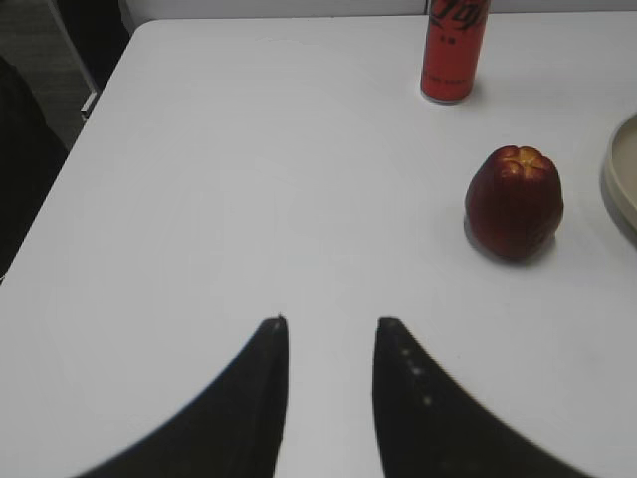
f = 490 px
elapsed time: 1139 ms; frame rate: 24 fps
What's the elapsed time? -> 1139 ms
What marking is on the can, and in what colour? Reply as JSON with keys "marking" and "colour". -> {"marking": "lettering", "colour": "black"}
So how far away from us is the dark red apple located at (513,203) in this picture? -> around 0.343 metres
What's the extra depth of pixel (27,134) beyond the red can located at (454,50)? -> around 0.505 metres
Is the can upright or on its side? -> The can is standing upright.
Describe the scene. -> A white tabletop holds a dark red apple and a red can near its far edge, with part of a pale, round-rimmed object at the right. Two dark gripper fingers reach in from the bottom, and most of the table is empty.
